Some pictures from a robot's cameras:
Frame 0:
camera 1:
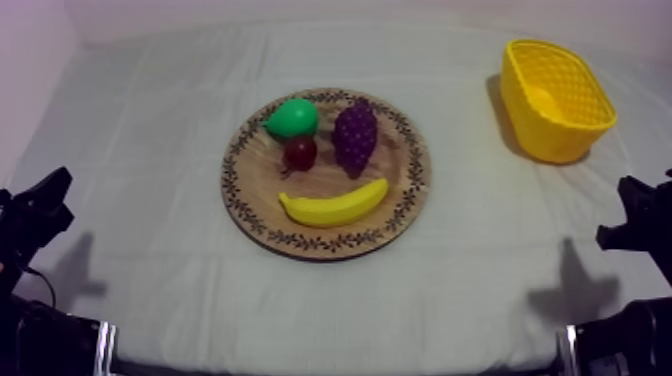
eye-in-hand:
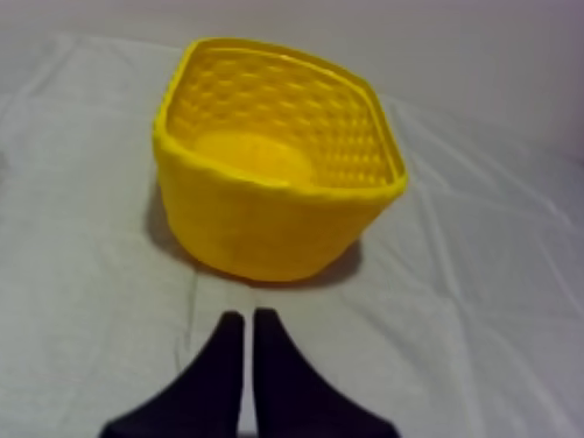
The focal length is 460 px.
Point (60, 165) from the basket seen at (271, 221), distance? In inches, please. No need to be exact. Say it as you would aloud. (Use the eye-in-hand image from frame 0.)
Nine inches
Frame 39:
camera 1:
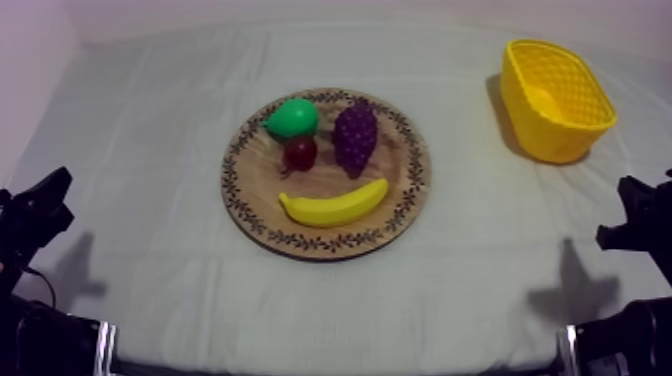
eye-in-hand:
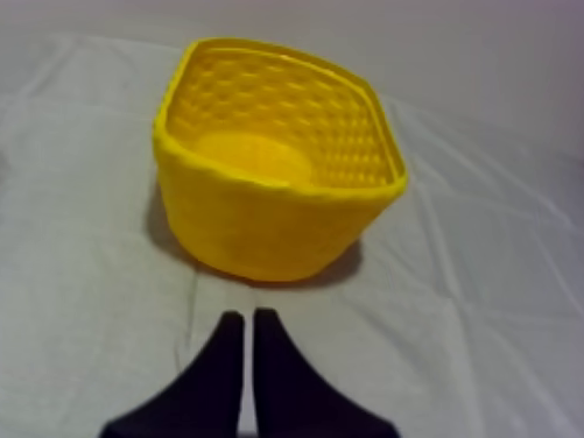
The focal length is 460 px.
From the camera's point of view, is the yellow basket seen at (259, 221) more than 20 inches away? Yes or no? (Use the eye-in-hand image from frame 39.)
No
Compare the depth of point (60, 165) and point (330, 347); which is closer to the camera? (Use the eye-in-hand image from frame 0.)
Point (330, 347)
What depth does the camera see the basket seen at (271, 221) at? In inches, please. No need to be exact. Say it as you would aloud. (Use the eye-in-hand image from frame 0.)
Eleven inches
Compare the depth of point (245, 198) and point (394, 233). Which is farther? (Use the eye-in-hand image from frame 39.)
Point (394, 233)
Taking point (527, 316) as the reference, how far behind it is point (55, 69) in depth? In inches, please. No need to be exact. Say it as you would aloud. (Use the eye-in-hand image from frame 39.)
Three inches
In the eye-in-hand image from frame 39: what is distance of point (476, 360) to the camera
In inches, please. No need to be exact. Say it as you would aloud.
Fourteen inches
